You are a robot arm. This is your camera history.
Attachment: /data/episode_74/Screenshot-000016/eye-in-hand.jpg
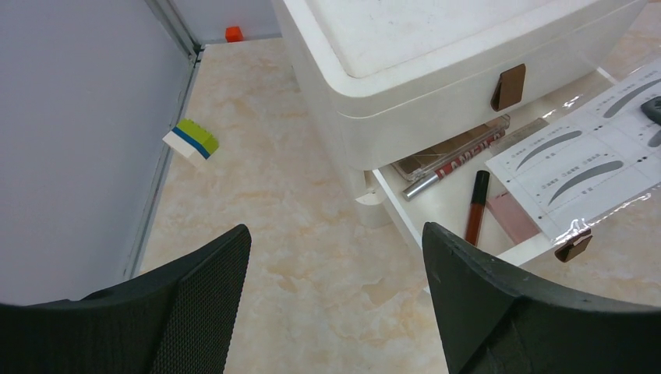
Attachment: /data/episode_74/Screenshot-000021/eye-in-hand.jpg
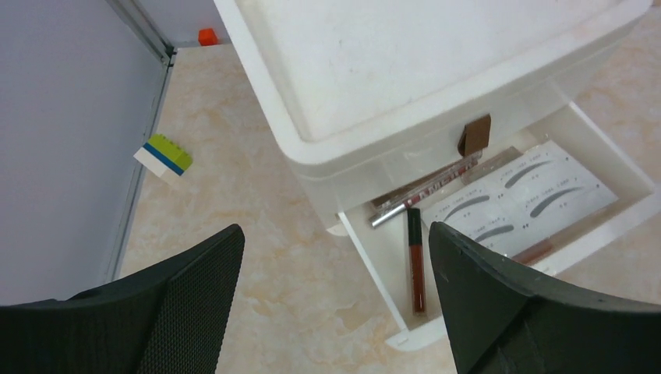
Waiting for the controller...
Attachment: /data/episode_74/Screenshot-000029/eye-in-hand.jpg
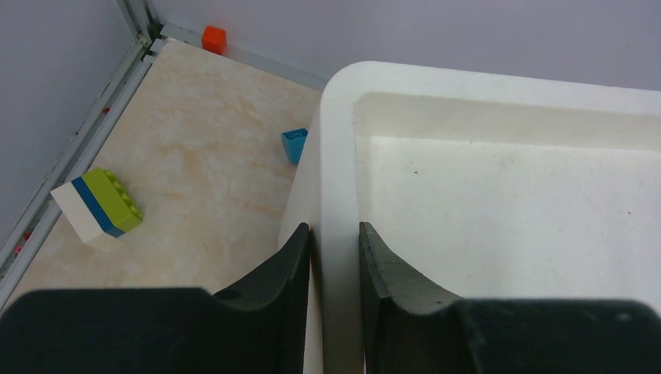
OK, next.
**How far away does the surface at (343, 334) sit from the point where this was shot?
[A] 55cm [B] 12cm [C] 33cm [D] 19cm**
B

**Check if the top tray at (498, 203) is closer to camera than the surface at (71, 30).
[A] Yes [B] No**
A

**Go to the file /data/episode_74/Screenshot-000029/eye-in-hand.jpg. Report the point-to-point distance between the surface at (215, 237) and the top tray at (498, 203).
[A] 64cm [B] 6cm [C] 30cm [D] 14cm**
C

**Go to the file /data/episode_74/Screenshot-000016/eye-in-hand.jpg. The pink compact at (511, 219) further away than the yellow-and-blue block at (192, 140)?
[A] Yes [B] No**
B

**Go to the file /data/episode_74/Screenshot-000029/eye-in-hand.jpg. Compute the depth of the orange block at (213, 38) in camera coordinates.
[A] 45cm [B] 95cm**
A

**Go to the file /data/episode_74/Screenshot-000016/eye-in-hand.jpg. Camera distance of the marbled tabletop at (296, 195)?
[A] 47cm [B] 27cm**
A

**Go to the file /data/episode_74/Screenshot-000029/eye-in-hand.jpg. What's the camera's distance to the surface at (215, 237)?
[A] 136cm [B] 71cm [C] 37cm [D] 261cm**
C

